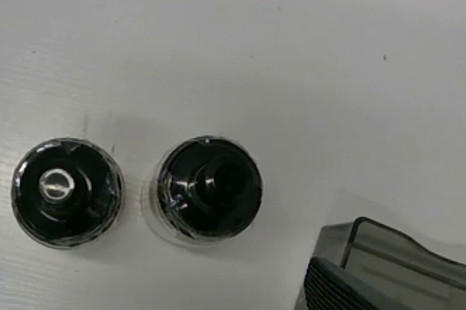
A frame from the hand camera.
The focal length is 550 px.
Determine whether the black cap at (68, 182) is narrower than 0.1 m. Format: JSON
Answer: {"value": true}
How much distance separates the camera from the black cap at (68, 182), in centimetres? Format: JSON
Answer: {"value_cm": 26.9}
